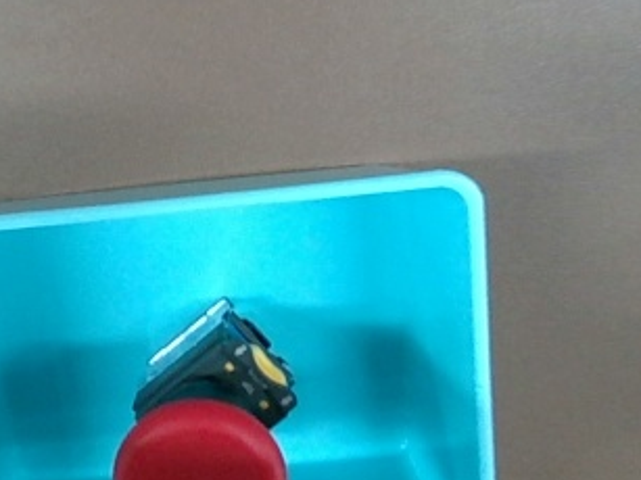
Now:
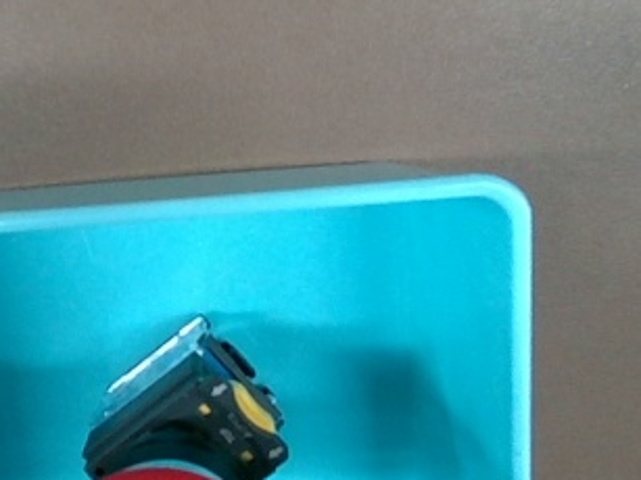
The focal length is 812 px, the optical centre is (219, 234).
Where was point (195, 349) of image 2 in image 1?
[220, 322]
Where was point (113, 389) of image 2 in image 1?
[153, 361]
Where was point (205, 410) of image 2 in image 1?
[230, 367]
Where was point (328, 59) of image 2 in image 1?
[327, 81]
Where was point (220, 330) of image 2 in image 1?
[241, 310]
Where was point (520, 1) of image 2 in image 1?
[484, 30]
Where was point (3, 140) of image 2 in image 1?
[59, 154]
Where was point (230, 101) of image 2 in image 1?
[247, 117]
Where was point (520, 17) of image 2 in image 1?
[485, 44]
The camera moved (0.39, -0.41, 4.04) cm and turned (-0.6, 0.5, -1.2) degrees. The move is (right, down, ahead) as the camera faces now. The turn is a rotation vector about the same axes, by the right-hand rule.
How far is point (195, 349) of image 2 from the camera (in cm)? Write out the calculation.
Same point in image 1: (220, 322)
Lens distortion: small
Corrected for the turn = (220, 322) rotated by (0.6, -0.5, 1.2) degrees = (211, 313)
Disparity in y = 313 - 349 = -36 px
Pixels from centre = 313 - 234 = 79 px
Depth = (focal length · move down - pixels from centre · move ahead) / disparity = (812 · (-0.41) - 79 · 4.04) / (-36) = (-332.92 - 319.16) / (-36) = -652.08 / (-36) = 18.1 cm
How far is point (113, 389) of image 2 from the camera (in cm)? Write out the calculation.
Same point in image 1: (153, 361)
Lens distortion: small
Corrected for the turn = (153, 361) rotated by (0.6, -0.5, 1.2) degrees = (143, 351)
Disparity in y = 351 - 389 = -38 px
Pixels from centre = 351 - 234 = 117 px
Depth = (focal length · move down - pixels from centre · move ahead) / disparity = (812 · (-0.41) - 117 · 4.04) / (-38) = (-332.92 - 472.68) / (-38) = -805.6 / (-38) = 21.2 cm
